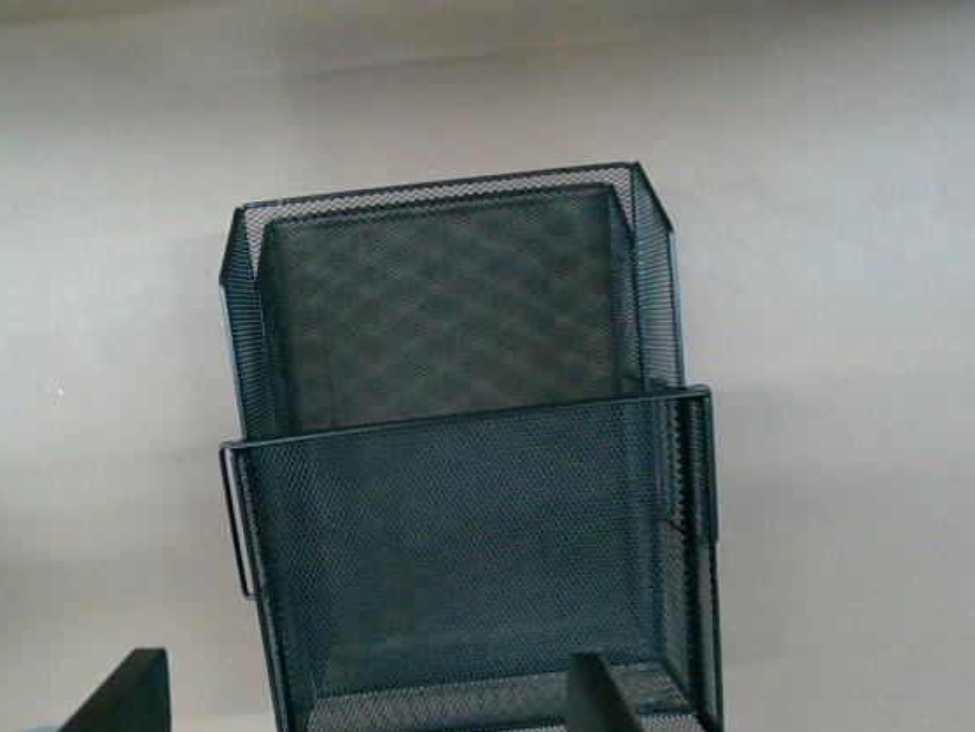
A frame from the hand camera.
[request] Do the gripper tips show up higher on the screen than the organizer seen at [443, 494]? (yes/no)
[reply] No.
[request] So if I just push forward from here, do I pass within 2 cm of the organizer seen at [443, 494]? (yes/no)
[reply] No.
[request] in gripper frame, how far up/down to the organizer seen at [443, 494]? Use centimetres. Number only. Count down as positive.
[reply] 2.9
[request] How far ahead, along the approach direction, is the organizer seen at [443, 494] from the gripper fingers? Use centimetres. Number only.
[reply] 32.2
